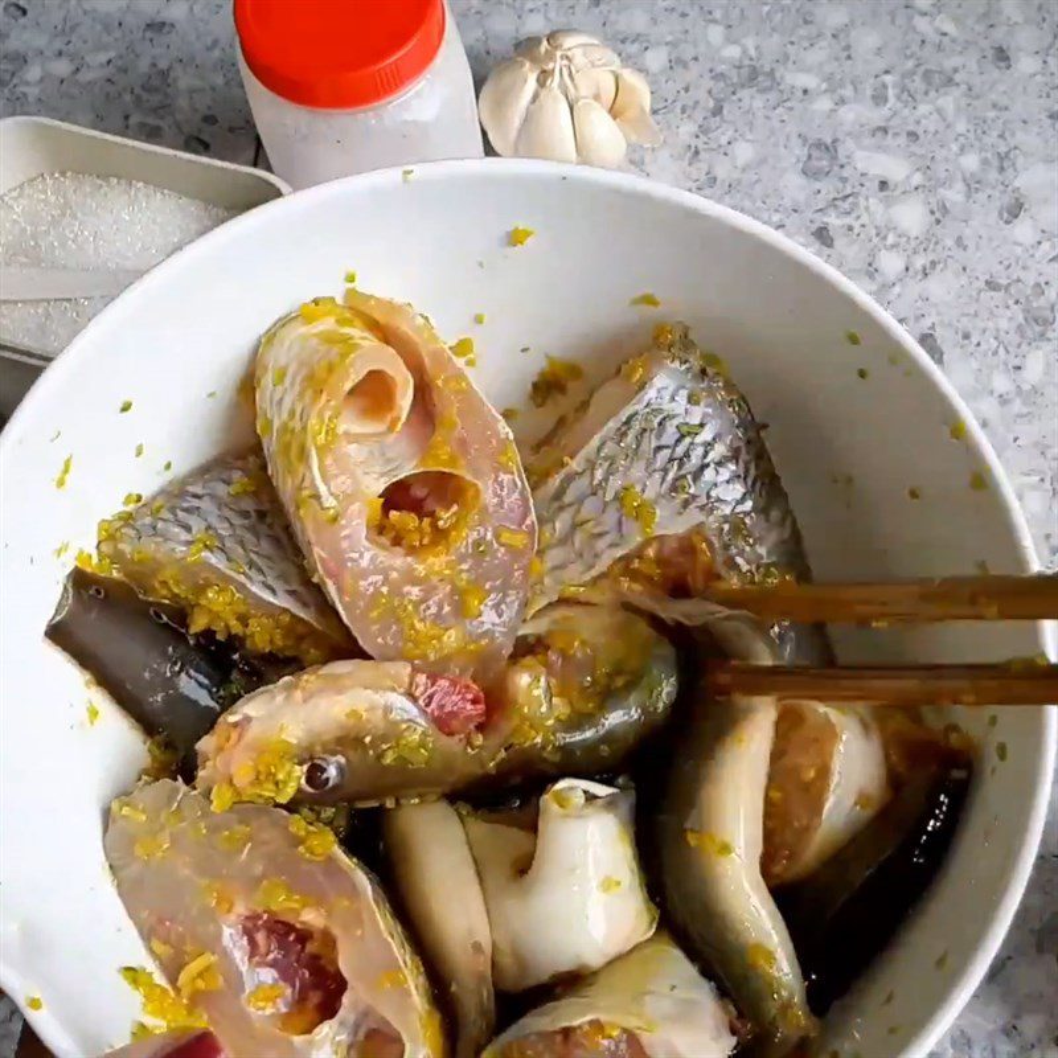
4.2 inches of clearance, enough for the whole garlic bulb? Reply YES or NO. YES.
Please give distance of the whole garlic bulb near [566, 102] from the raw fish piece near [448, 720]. They're about 7.4 inches apart.
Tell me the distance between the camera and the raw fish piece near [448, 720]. It's 19.7 inches away.
